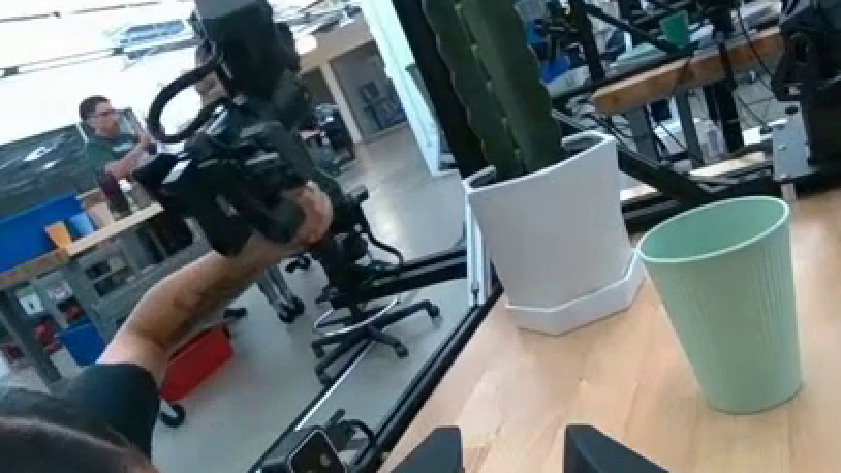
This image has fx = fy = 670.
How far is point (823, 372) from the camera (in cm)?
38.9
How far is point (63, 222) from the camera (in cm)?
322.8
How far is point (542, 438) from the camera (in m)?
0.448
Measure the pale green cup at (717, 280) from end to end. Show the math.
Real size ~ 12.3 cm
Edges: (711, 204), (728, 412)
Apparent size = sqrt((728 - 711)**2 + (412 - 204)**2) = 209 px
